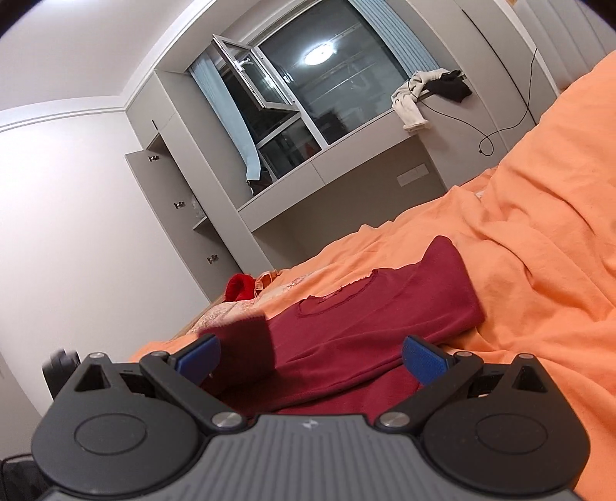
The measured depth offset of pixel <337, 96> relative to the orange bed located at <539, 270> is 200 cm.
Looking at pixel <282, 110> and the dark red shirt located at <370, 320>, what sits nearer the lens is the dark red shirt located at <370, 320>.
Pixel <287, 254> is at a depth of 237 cm.
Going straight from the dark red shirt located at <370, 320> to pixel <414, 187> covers 200 cm.
